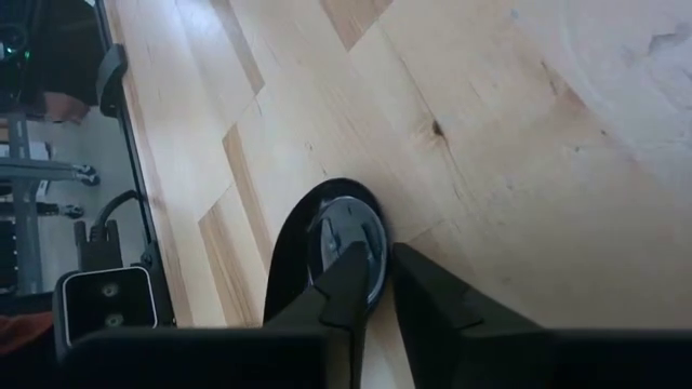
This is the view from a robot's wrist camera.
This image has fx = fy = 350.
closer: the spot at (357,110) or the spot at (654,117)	the spot at (654,117)
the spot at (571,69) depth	7.1 centimetres
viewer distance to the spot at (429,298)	7.1 centimetres
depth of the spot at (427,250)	9.2 centimetres
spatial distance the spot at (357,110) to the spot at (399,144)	1.9 centimetres
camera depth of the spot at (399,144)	9.6 centimetres
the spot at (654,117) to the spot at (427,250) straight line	5.4 centimetres
